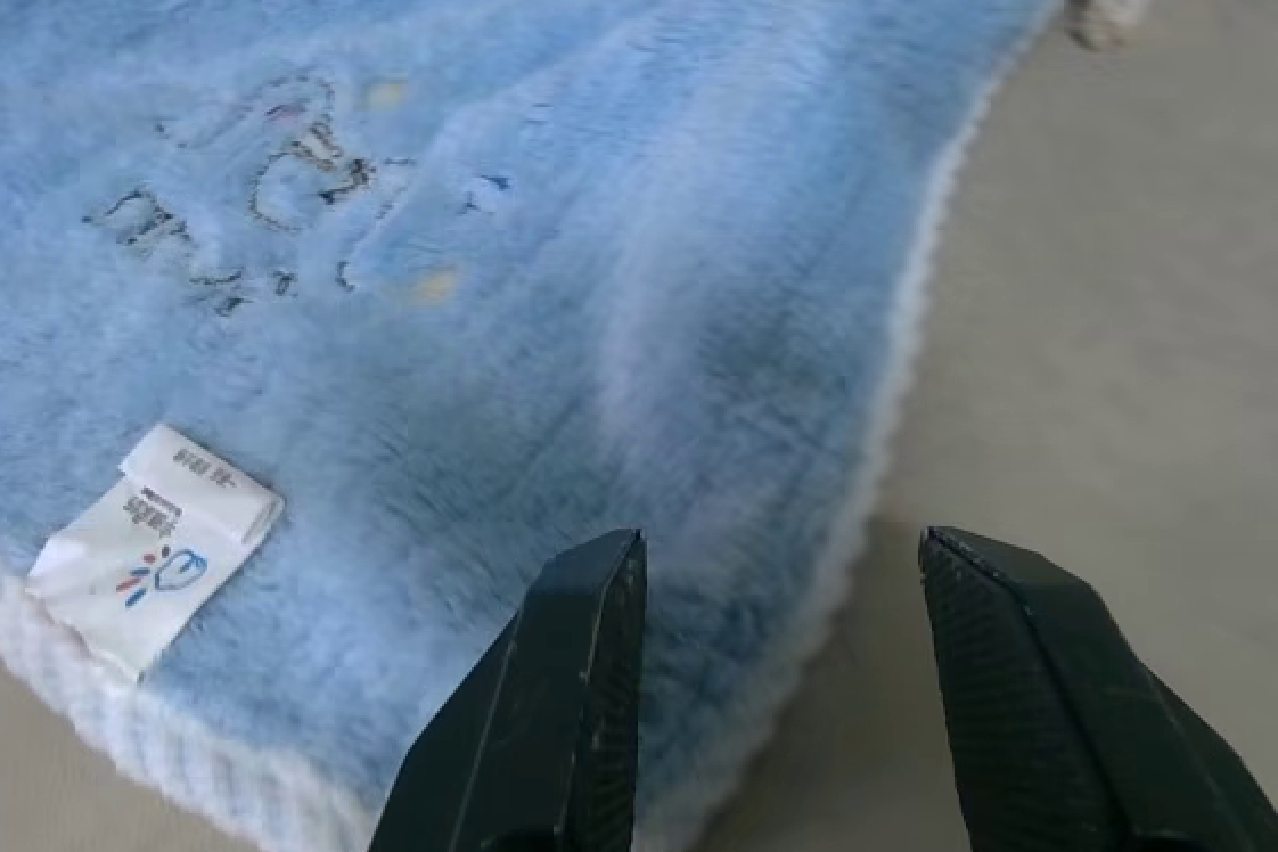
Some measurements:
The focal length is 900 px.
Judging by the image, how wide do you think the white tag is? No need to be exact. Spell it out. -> Twenty-six millimetres
